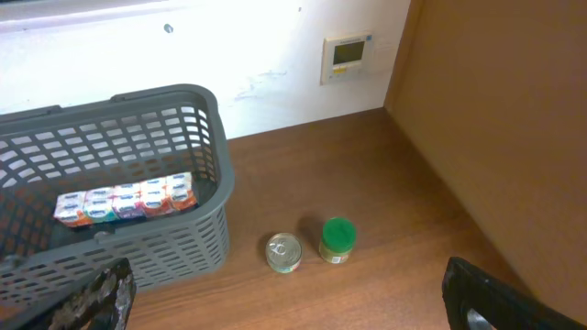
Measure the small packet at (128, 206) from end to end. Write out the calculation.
Physical span ~ 5.3 cm
Endpoints: (113, 209), (140, 204)
Apparent span = sqrt((140 - 113)**2 + (209 - 204)**2) = 27 px
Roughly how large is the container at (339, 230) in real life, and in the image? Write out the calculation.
Physical span ~ 9.6 cm
Endpoints: (333, 263), (342, 218)
Apparent span = sqrt((342 - 333)**2 + (263 - 218)**2) = 46 px
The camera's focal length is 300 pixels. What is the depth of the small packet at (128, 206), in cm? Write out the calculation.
Distance from the camera = focal length * physical span / apparent span = 300 * 5.3 / 27 = 58.9 cm
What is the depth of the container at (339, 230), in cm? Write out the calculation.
Distance from the camera = focal length * physical span / apparent span = 300 * 9.6 / 46 = 62.6 cm
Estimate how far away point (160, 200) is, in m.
0.60
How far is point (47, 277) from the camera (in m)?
0.39
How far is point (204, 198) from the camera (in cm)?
68.0
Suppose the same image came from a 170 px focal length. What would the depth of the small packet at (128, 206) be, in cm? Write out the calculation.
Distance from the camera = focal length * physical span / apparent span = 170 * 5.3 / 27 = 33.4 cm
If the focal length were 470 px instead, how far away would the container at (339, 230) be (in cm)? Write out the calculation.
Distance from the camera = focal length * physical span / apparent span = 470 * 9.6 / 46 = 98.1 cm
